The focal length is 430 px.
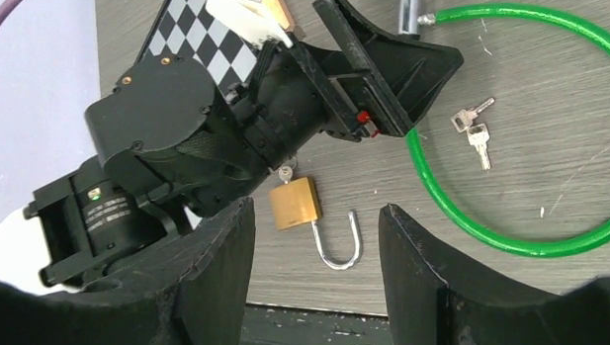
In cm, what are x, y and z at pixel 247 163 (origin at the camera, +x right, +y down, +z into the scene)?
(-3.5, -0.6, 26.6)

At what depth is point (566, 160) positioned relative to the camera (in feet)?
1.07

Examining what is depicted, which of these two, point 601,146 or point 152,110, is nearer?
point 152,110

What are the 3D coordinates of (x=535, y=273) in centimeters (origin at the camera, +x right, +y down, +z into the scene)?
(19.1, 8.3, 34.5)

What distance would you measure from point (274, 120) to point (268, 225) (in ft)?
0.95

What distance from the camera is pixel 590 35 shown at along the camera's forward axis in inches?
12.09

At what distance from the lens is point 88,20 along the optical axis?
915mm

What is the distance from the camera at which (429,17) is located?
0.40m

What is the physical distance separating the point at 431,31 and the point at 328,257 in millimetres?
263

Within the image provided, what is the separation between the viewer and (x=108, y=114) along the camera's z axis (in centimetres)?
21.5

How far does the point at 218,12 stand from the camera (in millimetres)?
277

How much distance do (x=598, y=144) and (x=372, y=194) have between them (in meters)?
0.21

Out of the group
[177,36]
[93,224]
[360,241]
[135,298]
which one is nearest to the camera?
[135,298]

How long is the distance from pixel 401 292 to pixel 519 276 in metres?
0.30

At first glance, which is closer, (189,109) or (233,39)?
(189,109)

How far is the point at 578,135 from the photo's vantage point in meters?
0.32

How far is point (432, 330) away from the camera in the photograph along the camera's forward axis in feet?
0.24

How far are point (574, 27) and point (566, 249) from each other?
6.75 inches

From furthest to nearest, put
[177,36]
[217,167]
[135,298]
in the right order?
[177,36] > [217,167] > [135,298]

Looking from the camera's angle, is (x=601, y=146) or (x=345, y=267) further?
(x=345, y=267)

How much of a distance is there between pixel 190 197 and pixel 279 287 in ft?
0.99

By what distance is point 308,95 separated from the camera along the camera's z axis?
0.28m

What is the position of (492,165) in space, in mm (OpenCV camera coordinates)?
(164, -6, 364)
